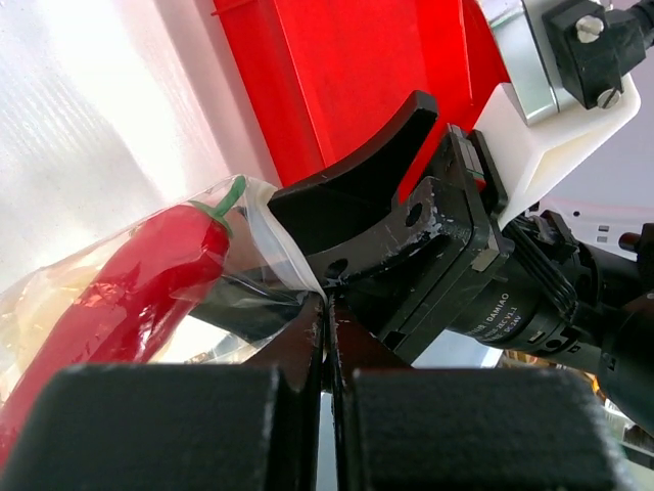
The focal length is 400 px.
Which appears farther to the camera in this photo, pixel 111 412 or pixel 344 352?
pixel 344 352

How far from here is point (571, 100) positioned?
11.8cm

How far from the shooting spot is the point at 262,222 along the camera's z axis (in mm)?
146

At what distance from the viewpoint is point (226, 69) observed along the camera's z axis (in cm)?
29.5

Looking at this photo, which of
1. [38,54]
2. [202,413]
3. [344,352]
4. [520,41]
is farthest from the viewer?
[38,54]

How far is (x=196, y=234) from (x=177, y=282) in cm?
1.9

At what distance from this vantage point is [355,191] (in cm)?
18.3

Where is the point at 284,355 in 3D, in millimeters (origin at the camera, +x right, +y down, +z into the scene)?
(-9, 24, 85)

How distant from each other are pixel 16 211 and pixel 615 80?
0.884 ft

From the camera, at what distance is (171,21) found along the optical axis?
260 mm

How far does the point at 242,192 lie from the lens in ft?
0.493

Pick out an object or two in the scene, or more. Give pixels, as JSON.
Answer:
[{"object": "red chili pepper", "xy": [143, 276]}]

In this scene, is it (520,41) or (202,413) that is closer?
(202,413)

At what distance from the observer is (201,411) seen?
3.2cm

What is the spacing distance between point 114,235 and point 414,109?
19.7 centimetres

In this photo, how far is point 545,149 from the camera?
4.69 inches

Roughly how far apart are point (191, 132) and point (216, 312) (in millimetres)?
178

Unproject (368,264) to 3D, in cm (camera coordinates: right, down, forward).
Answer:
(1.4, 0.7, 13.6)
